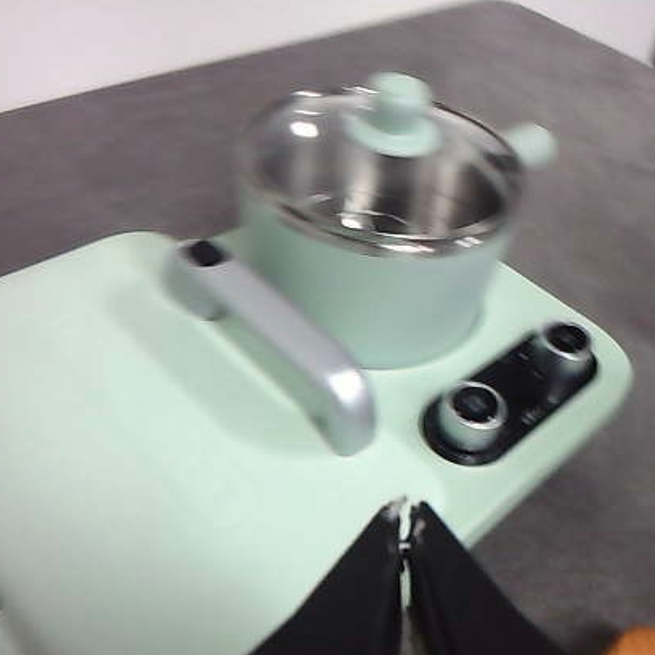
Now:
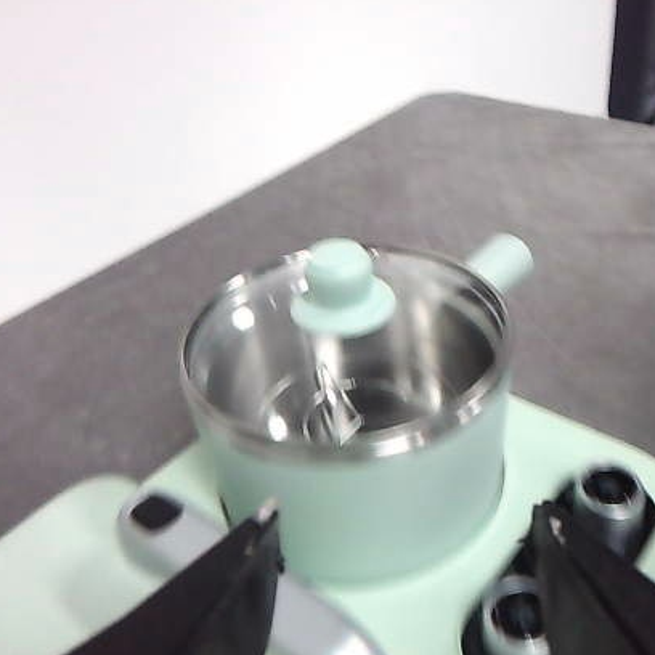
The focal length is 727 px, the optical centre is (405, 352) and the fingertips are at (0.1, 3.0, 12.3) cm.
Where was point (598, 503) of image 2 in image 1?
[554, 348]
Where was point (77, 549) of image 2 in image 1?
[123, 276]
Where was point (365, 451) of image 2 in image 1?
[382, 246]
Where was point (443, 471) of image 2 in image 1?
[438, 284]
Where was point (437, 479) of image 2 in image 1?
[431, 289]
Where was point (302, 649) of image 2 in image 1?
[307, 364]
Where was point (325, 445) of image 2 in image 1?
[350, 236]
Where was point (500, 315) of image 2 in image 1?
[515, 183]
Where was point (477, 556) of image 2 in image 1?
[445, 366]
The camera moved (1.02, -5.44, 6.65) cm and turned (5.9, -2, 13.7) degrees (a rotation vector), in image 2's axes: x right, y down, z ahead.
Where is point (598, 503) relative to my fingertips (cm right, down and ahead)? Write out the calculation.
Same point in image 1: (554, 348)
Lens distortion: small
Corrected for the turn = (554, 348) rotated by (-5.9, 2, -13.7) degrees = (584, 384)
Shift in y = 384 - 503 = -119 px
Pixels from centre = 384 - 352 = 32 px
Depth = (focal length · move down - pixels from centre · move ahead) / shift = (727 · (-5.44) - 32 · 6.65) / (-119) = (-3954.88 - 212.8) / (-119) = -4167.68 / (-119) = 35.0 cm
Right of the camera = (x - centre x) · depth / focal length = (598 - 405) · 35.0 / 727 = 9.3 cm
Down from the camera = (y - centre y) · depth / focal length = (503 - 352) · 35.0 / 727 = 7.3 cm
Offset = (right, down, depth) - fingertips = (9.3, 7.3, 35.0) - (0.1, 3.0, 12.3) = (9.2, 4.3, 22.7) cm
Between the fingers? no
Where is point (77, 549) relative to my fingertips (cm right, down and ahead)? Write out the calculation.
Same point in image 1: (123, 276)
Lens distortion: small
Corrected for the turn = (123, 276) rotated by (-5.9, 2, -13.7) degrees = (151, 416)
Shift in y = 416 - 549 = -133 px
Pixels from centre = 416 - 352 = 64 px
Depth = (focal length · move down - pixels from centre · move ahead) / shift = (727 · (-5.44) - 64 · 6.65) / (-133) = (-3954.88 - 425.6) / (-133) = -4380.48 / (-133) = 32.9 cm
Right of the camera = (x - centre x) · depth / focal length = (77 - 405) · 32.9 / 727 = -14.8 cm
Down from the camera = (y - centre y) · depth / focal length = (549 - 352) · 32.9 / 727 = 8.9 cm
Offset = (right, down, depth) - fingertips = (-14.8, 8.9, 32.9) - (0.1, 3.0, 12.3) = (-14.9, 5.9, 20.6) cm
Between the fingers? no
